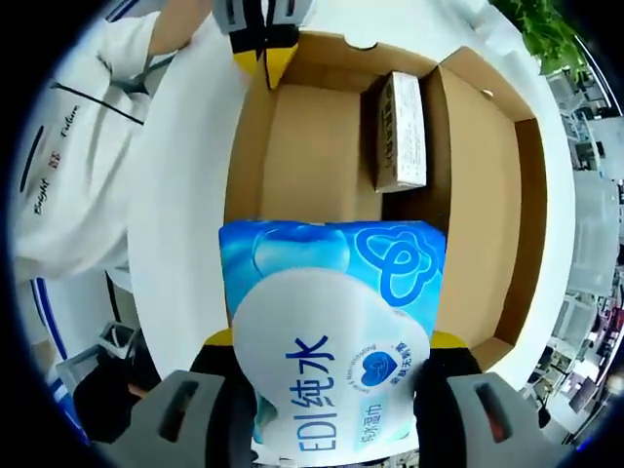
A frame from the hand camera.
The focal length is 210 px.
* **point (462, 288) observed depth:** 14.4 centimeters.
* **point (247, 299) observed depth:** 6.1 centimeters.
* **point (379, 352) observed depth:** 6.3 centimeters.
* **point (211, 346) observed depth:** 7.1 centimeters.
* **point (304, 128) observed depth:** 19.7 centimeters.
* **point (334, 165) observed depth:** 20.5 centimeters.
